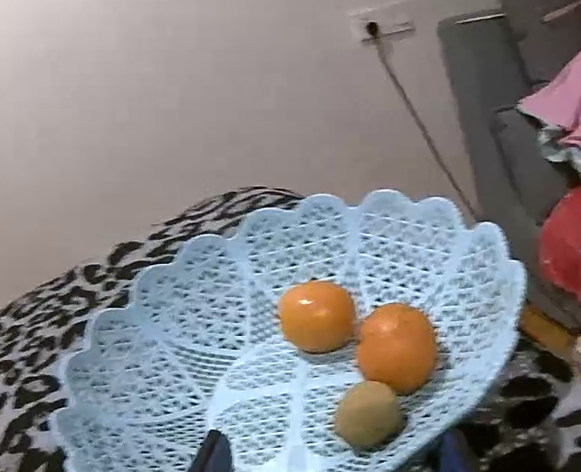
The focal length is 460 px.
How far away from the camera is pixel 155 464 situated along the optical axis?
0.176 m

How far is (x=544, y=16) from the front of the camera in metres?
1.018

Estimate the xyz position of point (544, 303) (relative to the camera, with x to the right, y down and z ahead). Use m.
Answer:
(0.734, 0.171, 1.187)

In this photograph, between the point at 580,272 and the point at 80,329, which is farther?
the point at 580,272

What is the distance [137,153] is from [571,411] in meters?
1.168

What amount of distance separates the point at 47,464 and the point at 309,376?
17.1cm

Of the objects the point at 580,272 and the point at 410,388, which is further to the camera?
the point at 580,272

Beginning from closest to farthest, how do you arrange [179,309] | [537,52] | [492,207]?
[179,309]
[537,52]
[492,207]

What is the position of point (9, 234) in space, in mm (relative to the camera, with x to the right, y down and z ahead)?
(-782, -41, 1122)

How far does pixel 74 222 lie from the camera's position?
116.2 cm

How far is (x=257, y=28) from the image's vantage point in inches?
44.99

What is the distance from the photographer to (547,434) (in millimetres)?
146

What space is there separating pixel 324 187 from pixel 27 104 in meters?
0.854

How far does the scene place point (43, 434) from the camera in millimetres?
255

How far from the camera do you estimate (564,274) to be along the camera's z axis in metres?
1.036

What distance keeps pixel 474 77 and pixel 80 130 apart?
3.532 feet

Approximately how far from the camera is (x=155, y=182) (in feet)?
3.898

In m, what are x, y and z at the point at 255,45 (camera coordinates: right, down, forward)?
(-0.097, -0.509, 1.154)

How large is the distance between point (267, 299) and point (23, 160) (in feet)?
3.593

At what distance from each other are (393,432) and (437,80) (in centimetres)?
129.7

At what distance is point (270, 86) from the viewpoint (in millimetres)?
1192

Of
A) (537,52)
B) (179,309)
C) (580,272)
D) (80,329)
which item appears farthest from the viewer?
(537,52)

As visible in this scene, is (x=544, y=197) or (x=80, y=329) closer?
(x=80, y=329)
